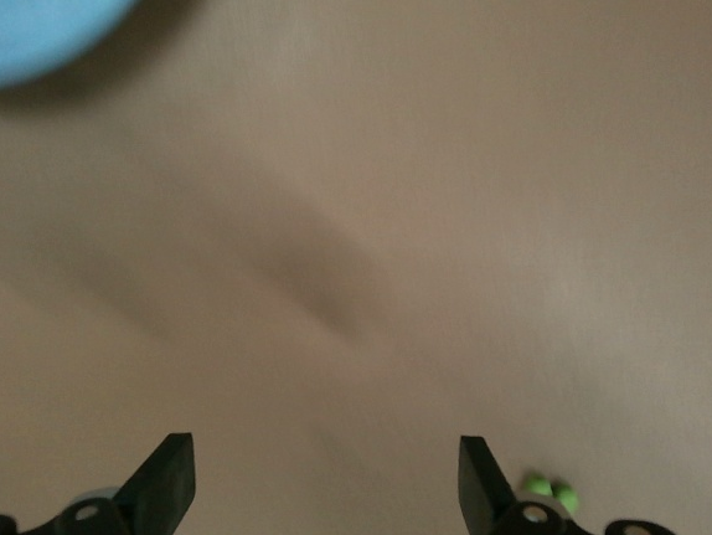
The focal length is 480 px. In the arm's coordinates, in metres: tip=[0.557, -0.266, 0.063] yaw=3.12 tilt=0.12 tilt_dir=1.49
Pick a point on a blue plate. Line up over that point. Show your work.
Blue plate: at (20, 29)
Going straight down, the gripper lands at: (335, 383)
Offset right in the image ~ -0.116 m
Offset up in the image ~ 0.155 m
Image right, in the arm's axes = (cos(yaw), sin(yaw)) = (cos(3.12), sin(3.12)) = (-1.000, 0.022)
Image up, in the arm's axes = (-sin(yaw), cos(yaw)) = (-0.022, -1.000)
Move = offset right * image right + offset up * image up = -0.116 * (-1.000, 0.022) + 0.155 * (-0.022, -1.000) = (0.113, -0.158) m
Goal = tip + move = (0.557, -0.266) + (0.113, -0.158) = (0.670, -0.424) m
Distance to move = sqrt(0.113**2 + (-0.158)**2) = 0.194 m
Lined up before the move (within 0.02 m)? 0.194 >= 0.02, so no
